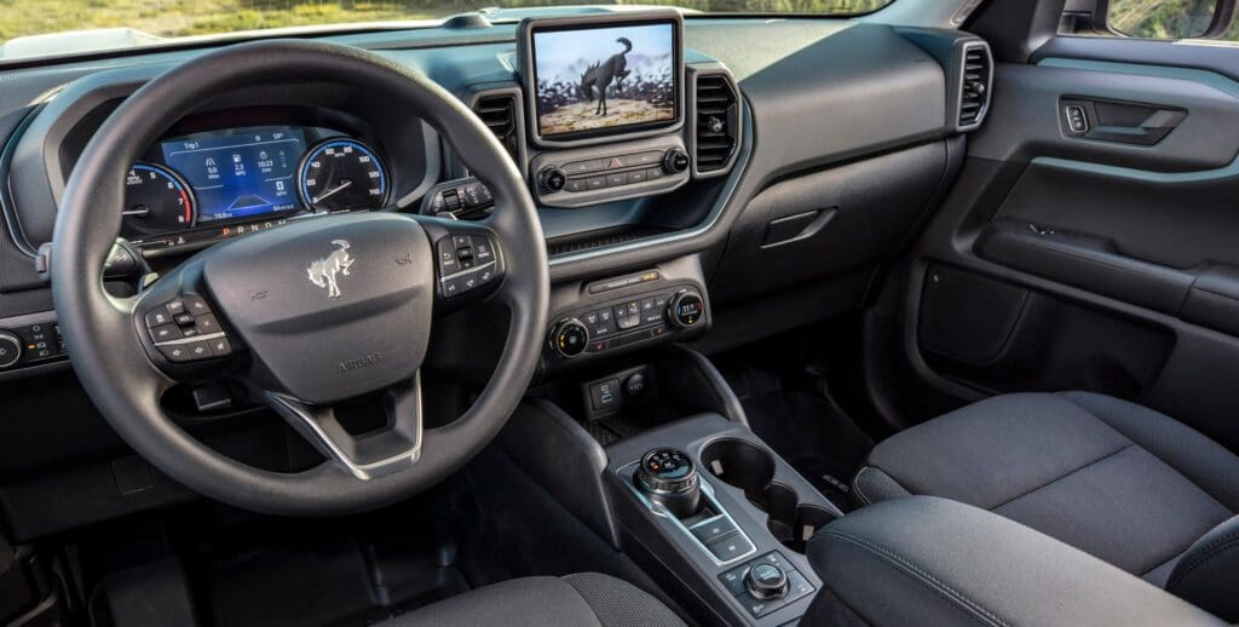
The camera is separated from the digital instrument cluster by 4.6 ft.
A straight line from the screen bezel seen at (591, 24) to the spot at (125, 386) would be 2.0 ft long.
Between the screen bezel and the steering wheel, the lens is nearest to the steering wheel.
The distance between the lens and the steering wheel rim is 3.8 ft.
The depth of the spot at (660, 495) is 5.1 ft.
